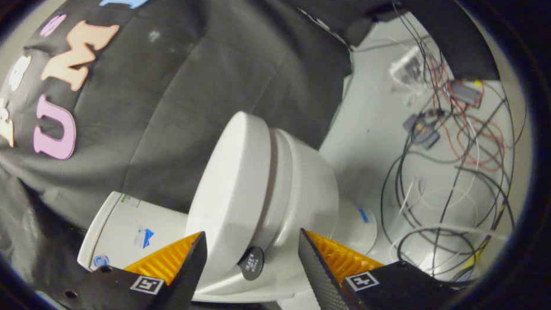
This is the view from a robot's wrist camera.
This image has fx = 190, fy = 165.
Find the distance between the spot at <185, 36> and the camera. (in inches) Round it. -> Looks like 23 inches.
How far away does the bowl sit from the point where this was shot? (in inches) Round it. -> The depth is 9 inches.
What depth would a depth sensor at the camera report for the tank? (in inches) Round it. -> Maybe 15 inches.
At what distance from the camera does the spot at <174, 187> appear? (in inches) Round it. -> Approximately 28 inches.
